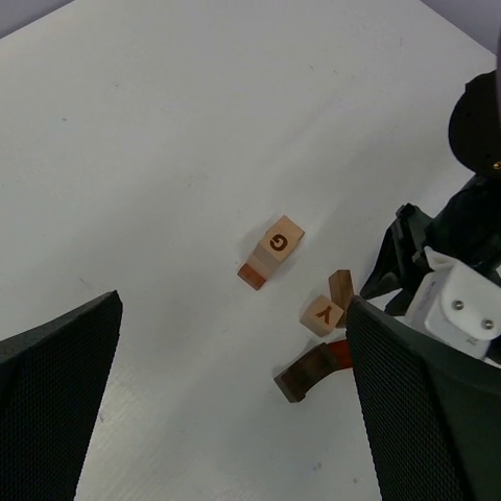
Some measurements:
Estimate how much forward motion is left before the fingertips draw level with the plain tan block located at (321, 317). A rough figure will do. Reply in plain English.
The approach depth from the fingertips to the plain tan block located at (321, 317) is about 14 cm.
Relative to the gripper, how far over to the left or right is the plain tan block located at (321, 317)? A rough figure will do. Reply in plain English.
Lining my fingers up with the plain tan block located at (321, 317) takes a sideways move of 8 cm to the right.
